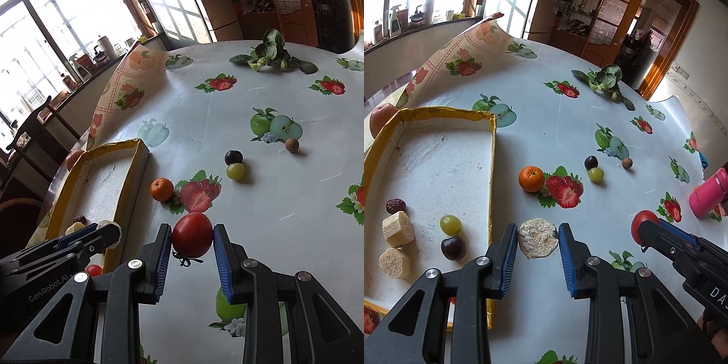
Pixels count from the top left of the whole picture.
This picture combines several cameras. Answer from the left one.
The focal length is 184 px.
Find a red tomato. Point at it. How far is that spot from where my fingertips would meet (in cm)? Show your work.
Where the fingertips would meet: pixel (192, 232), depth ~ 12.9 cm
Red tomato: pixel (192, 234), depth ~ 11.5 cm
Forward = object depth - fingertip depth = 11.5 - 12.9 = -1.4 cm
Right of the fingertips ~ 0.0 cm
Down from the fingertips ~ -0.2 cm
Straight-line distance = sqrt(forward**2 + right**2 + down**2) = sqrt((-1.4)**2 + 0.0**2 + (-0.2)**2) = 1.4 cm
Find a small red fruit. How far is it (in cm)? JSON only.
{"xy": [93, 270], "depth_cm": 21.6}
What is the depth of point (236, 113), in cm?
31.6
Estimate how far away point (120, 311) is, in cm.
4.9
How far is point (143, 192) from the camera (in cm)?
30.7
